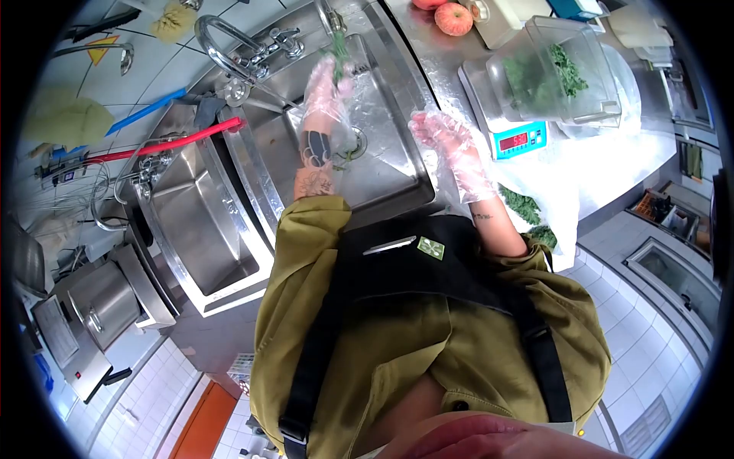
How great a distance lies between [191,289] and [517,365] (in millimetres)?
952

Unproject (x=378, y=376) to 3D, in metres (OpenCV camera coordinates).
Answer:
(0.006, 0.101, 0.141)

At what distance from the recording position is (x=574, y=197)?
1.380 feet

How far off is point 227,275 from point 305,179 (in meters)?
0.725

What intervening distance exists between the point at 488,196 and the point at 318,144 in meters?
0.269

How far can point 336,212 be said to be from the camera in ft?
1.281

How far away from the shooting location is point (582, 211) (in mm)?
481

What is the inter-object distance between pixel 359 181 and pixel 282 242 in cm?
53.1

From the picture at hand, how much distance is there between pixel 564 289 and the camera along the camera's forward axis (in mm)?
235

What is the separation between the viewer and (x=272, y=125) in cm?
63.4

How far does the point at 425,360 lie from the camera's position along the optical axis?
0.561 feet

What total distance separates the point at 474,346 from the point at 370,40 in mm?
603

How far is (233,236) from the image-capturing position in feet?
2.967

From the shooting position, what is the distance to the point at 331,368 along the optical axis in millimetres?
190

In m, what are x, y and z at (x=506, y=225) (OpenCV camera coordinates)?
(0.200, -0.008, 0.306)

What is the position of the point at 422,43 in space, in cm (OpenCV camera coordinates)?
(11.3, -40.2, 38.1)

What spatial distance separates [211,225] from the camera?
0.893 m
